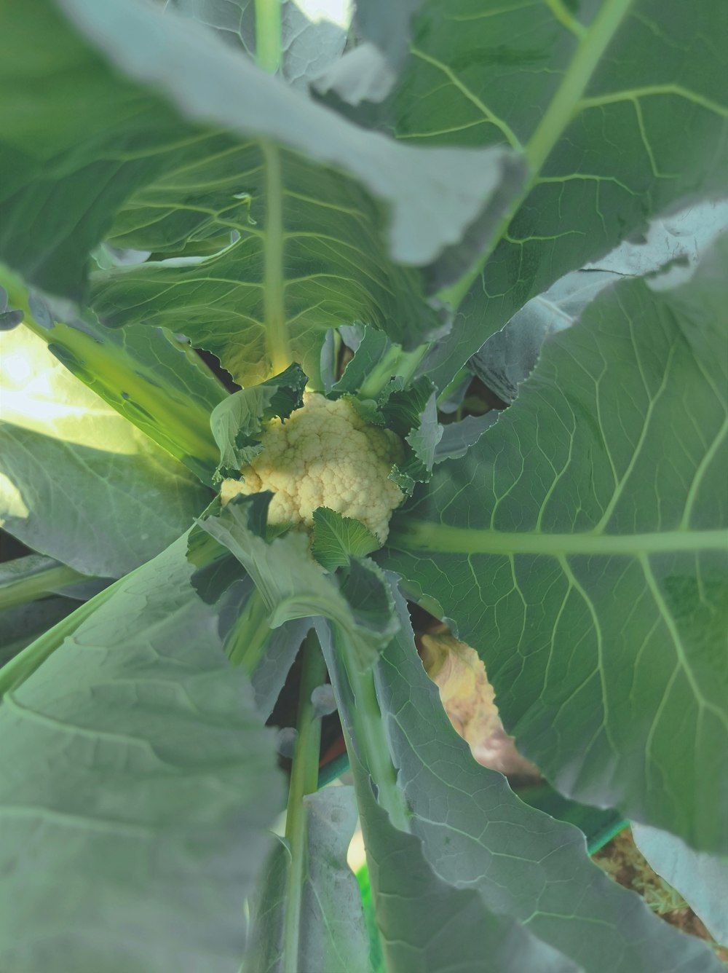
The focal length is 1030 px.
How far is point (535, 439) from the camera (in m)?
0.50
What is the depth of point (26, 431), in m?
0.59
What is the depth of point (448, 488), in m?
0.55
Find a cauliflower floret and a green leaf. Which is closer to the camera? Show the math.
Cauliflower floret: at (324, 466), depth ≈ 53.4 cm
Green leaf: at (602, 555), depth ≈ 47.4 cm
Depths: 47.4 < 53.4
Closer: green leaf
